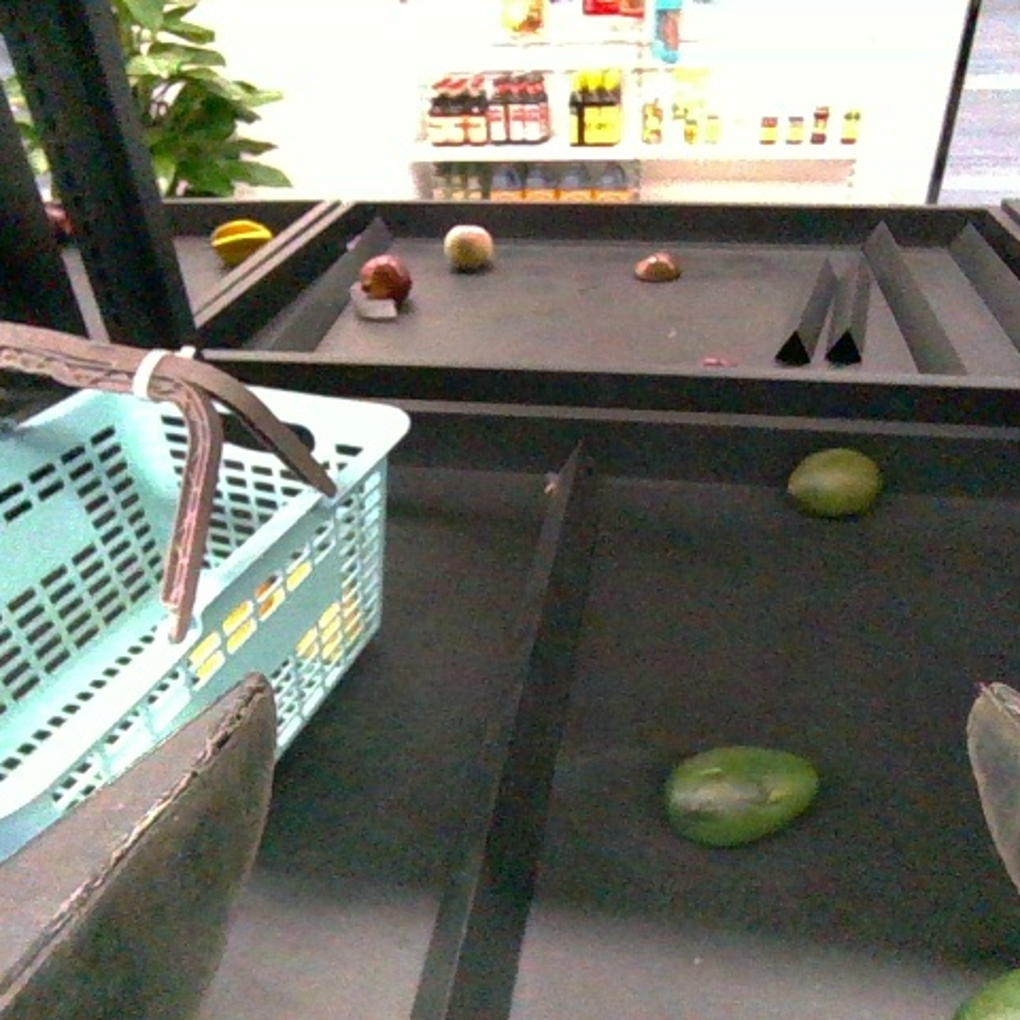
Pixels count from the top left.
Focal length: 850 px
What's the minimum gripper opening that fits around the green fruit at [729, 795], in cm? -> roughly 5.9 centimeters
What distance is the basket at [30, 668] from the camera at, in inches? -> roughly 24.4 inches
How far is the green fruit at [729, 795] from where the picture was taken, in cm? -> roughly 53.0 centimeters
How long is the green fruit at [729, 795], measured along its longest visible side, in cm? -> roughly 9.3 centimeters
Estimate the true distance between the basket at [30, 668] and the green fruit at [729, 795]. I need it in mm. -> roughly 509 millimeters
